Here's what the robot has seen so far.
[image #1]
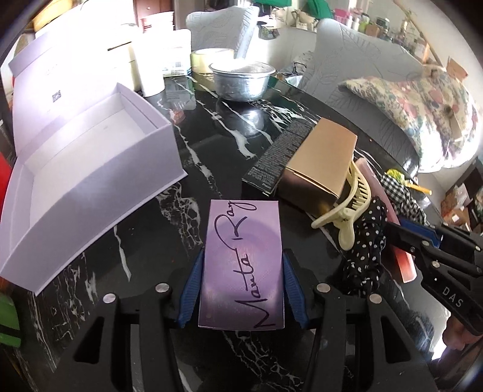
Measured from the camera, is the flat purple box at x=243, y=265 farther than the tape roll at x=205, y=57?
Nope.
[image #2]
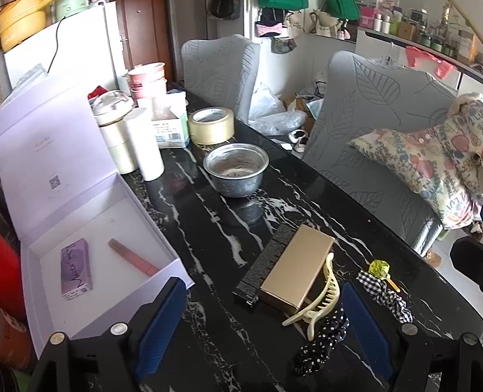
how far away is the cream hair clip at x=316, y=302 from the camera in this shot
0.227 m.
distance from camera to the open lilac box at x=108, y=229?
0.343 m.
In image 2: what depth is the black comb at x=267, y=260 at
0.272 m.
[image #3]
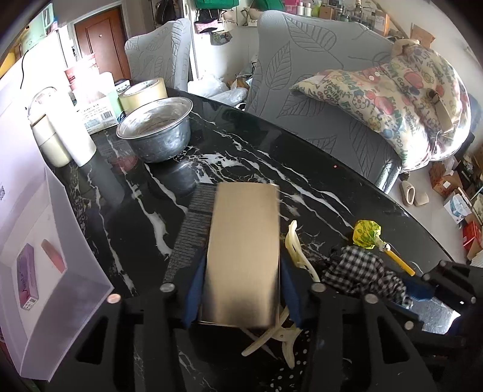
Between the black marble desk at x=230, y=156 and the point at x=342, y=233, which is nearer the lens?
The point at x=342, y=233.
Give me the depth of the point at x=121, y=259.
0.144 m.
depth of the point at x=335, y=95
0.229 m.
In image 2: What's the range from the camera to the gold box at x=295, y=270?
0.239 m.
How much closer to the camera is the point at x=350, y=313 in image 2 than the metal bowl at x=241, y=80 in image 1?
0.114 m.
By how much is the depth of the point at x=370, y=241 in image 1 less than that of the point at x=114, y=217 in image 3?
0.058 m.
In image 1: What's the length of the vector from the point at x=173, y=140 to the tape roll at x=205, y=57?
0.329 m.
